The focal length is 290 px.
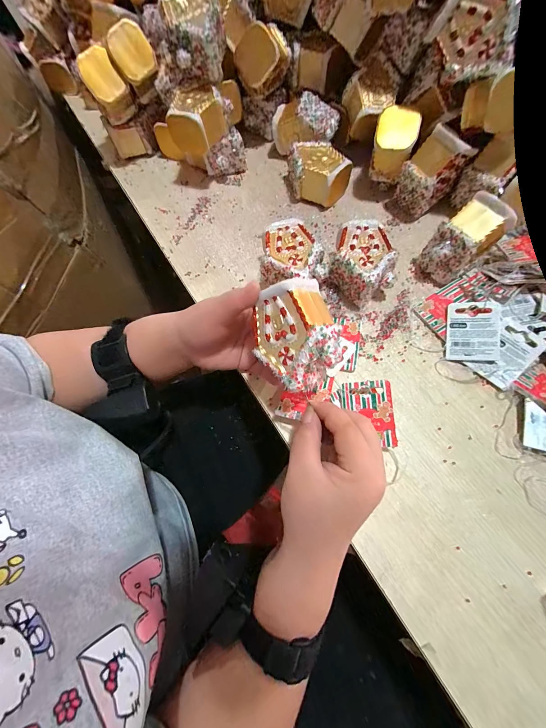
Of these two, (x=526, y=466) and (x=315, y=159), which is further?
(x=315, y=159)

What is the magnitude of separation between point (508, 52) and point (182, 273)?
0.38 meters

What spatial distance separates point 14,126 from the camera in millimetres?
433

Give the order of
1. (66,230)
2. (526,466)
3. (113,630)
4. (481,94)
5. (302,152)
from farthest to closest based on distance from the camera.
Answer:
(66,230) > (302,152) > (481,94) > (526,466) > (113,630)

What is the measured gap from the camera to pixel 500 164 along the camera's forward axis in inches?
12.62

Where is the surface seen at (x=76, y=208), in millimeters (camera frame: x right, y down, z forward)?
(-356, -281, 524)

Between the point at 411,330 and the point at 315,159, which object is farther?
the point at 315,159

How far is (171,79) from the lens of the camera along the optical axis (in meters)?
0.36

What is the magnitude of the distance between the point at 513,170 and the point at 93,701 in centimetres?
55.9

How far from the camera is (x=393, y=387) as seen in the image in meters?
0.29

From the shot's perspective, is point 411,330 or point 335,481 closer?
point 335,481

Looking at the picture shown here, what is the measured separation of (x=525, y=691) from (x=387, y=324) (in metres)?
0.30

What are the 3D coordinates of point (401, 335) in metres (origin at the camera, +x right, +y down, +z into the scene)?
(0.138, -0.031, 0.310)

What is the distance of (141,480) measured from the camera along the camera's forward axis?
256 millimetres

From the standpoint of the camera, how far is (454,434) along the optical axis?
267mm

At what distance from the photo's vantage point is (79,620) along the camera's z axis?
7.20 inches

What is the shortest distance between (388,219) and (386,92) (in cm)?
15.3

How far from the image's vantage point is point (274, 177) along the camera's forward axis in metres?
0.41

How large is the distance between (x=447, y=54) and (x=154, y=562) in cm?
54.0

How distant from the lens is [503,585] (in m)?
0.22

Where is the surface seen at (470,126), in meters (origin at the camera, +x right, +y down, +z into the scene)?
(0.216, -0.260, 0.317)

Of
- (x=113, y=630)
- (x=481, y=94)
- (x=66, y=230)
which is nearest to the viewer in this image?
(x=113, y=630)

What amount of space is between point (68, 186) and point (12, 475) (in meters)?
0.55
